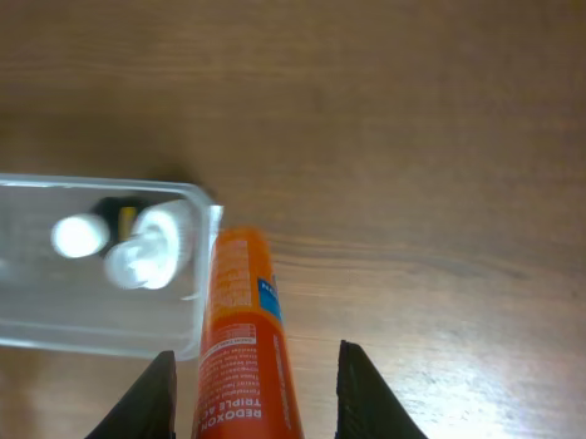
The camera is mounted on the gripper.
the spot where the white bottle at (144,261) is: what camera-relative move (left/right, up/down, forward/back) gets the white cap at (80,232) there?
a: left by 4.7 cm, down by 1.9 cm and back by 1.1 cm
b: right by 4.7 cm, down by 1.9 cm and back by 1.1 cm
b
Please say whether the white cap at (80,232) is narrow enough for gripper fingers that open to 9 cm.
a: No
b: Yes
b
